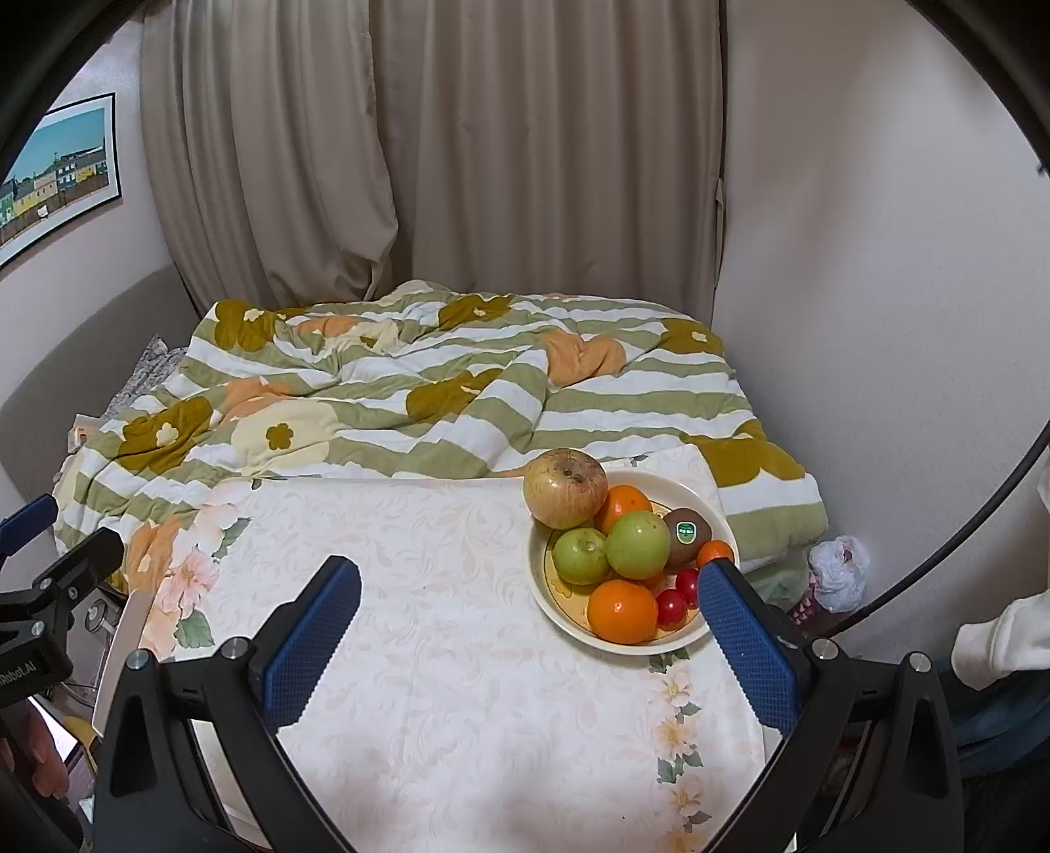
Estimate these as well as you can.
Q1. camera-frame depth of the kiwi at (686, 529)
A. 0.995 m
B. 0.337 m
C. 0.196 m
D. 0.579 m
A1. B

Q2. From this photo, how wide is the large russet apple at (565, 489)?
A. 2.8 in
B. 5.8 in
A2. A

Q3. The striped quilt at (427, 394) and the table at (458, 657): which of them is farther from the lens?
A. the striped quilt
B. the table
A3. A

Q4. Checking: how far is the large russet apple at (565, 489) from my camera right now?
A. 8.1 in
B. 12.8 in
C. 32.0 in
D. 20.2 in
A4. B

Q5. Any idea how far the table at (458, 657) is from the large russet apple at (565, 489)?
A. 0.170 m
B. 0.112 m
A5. A

